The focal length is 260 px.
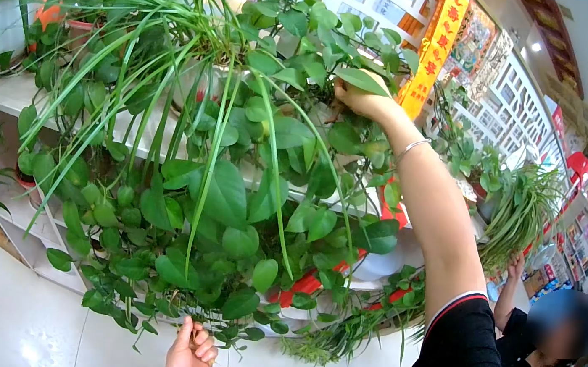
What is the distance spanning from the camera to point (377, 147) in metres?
0.397

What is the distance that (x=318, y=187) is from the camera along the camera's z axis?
15.04 inches

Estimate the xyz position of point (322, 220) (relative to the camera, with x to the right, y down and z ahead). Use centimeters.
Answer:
(4.5, 5.7, 39.2)

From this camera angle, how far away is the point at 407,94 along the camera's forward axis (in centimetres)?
62.2

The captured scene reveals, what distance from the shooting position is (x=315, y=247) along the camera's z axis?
1.553 feet

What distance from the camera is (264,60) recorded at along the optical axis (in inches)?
16.69

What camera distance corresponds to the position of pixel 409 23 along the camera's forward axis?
58.9cm

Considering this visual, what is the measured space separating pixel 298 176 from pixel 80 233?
41.5 cm

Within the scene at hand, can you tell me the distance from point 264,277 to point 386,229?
0.746 feet

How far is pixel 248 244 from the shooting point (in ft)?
1.226

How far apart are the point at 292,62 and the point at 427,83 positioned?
0.435 m

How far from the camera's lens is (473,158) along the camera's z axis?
0.655 metres

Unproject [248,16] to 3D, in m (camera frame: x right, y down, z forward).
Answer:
(-0.090, -0.373, 0.484)

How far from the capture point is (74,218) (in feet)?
1.078

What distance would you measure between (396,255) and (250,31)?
761 millimetres

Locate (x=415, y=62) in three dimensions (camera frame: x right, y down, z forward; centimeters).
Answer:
(31.9, -29.2, 54.9)

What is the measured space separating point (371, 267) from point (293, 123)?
61.1 cm
